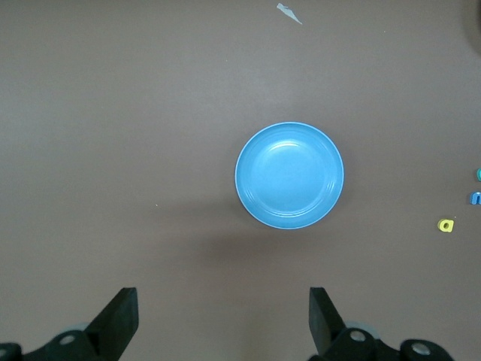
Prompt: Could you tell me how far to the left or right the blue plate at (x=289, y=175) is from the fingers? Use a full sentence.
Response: Seen from the wrist camera, the blue plate at (x=289, y=175) is offset from the fingertips by 3.8 inches right.

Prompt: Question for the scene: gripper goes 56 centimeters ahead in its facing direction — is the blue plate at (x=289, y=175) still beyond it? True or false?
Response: False

